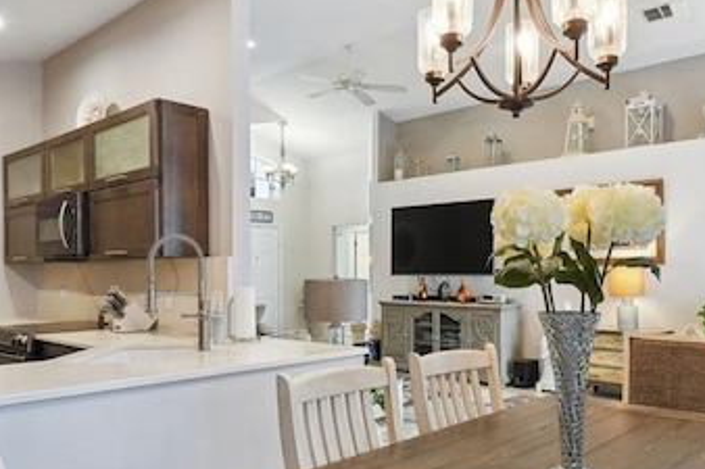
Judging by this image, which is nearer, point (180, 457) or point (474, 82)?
point (180, 457)

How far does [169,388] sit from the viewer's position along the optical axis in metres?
2.20

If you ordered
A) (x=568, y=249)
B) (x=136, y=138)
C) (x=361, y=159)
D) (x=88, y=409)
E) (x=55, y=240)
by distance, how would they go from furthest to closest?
(x=361, y=159), (x=55, y=240), (x=136, y=138), (x=88, y=409), (x=568, y=249)

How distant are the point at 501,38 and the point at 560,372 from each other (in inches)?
203

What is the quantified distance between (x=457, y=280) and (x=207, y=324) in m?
4.93

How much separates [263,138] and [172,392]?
8097mm

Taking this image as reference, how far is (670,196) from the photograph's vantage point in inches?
220

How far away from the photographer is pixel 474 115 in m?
7.64

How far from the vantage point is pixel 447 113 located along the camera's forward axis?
793cm

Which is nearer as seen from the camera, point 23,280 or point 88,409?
point 88,409

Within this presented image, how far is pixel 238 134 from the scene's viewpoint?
357 centimetres

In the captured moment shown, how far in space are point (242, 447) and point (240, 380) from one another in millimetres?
262

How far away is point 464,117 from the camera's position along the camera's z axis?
25.4 ft

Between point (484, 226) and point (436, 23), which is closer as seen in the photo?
point (436, 23)

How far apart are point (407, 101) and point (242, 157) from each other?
442 centimetres

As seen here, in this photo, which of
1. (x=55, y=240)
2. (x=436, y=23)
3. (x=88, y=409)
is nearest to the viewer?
(x=88, y=409)

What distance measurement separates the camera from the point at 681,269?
18.1ft

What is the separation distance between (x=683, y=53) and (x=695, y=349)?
15.3ft

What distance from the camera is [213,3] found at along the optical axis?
367cm

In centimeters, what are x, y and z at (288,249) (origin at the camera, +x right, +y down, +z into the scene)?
(-102, 26, 1022)

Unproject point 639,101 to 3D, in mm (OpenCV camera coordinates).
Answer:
(2853, -1314, 5927)

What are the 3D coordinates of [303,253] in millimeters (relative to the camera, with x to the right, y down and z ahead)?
(-794, 336, 10424)

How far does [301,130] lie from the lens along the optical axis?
9.40 m
